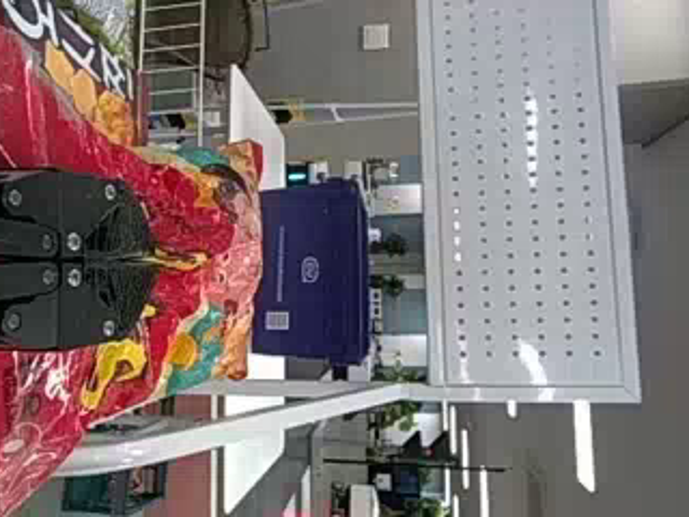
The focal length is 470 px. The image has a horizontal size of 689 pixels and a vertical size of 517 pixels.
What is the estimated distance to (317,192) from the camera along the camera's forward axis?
1379 millimetres

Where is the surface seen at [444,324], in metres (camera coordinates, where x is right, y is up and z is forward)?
(0.099, -0.066, 0.475)

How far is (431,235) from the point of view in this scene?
486mm

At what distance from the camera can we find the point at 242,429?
31.3 centimetres

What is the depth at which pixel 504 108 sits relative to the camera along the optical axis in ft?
1.624

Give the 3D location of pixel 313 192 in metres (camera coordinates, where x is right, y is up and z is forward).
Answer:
(-0.095, 0.194, 1.381)

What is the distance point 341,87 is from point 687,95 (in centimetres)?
157.7

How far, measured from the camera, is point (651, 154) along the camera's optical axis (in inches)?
109.61

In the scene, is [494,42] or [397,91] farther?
[397,91]

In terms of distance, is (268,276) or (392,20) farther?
(392,20)

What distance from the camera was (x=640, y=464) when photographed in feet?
9.555

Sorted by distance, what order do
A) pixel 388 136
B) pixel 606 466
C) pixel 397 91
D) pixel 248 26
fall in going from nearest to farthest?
1. pixel 248 26
2. pixel 397 91
3. pixel 388 136
4. pixel 606 466

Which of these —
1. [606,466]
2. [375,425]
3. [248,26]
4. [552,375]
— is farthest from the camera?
[375,425]

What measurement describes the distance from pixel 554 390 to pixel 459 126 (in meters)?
0.280

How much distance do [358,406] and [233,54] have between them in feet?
5.302

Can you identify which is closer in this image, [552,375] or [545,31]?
[552,375]

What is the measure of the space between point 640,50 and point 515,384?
2.234 meters

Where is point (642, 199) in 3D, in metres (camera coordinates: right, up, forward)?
(1.761, 0.352, 2.877)

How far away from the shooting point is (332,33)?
230.1cm

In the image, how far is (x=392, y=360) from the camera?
1008.1 centimetres

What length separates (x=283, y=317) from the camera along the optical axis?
4.430ft

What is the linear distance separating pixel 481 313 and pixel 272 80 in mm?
2149

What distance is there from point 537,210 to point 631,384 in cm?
18.6
